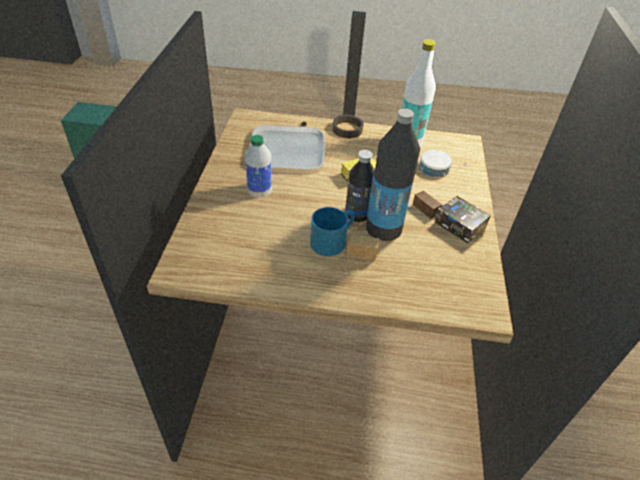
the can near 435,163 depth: 1.35m
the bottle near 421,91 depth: 1.31m
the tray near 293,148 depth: 1.43m
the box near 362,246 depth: 1.12m
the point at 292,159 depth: 1.39m
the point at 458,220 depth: 1.18m
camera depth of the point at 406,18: 3.36m
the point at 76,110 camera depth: 2.34m
